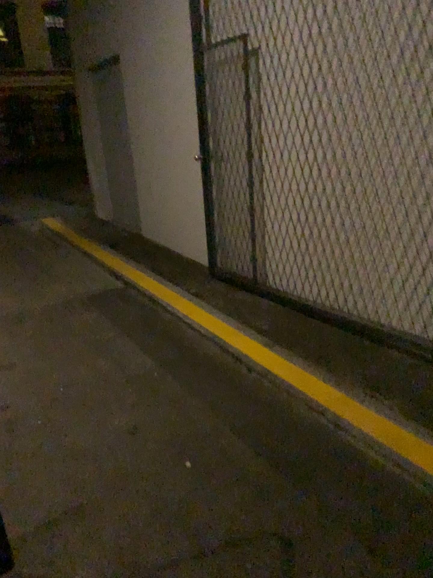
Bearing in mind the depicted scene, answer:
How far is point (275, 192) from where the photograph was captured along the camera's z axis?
3.54m

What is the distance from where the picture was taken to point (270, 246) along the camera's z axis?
370cm

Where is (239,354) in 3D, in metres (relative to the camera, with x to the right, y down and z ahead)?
(0.15, 0.46, 3.05)

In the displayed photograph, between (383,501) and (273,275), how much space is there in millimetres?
2098

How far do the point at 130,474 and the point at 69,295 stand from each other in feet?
8.28

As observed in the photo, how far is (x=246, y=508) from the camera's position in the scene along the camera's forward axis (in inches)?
74.0

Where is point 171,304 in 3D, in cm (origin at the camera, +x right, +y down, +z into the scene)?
(-36, 18, 390)

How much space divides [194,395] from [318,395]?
2.25ft

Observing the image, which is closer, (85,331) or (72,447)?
(72,447)

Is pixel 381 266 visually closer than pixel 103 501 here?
No

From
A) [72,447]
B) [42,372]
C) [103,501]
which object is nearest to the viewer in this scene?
[103,501]

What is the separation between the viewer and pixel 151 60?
4.95 meters

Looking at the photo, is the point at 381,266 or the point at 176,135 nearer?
the point at 381,266

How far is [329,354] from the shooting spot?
292 centimetres

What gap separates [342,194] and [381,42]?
856 millimetres

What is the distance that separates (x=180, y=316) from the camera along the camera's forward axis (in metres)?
3.69

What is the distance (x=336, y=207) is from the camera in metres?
3.06

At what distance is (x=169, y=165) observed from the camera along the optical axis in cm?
498

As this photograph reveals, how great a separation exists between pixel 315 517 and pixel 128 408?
1.18m

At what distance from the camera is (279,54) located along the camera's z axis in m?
3.19

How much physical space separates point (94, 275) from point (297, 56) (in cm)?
282

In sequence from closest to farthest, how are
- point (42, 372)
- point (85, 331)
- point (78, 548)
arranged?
point (78, 548)
point (42, 372)
point (85, 331)

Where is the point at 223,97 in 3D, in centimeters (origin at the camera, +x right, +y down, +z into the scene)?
(6, -147, 379)
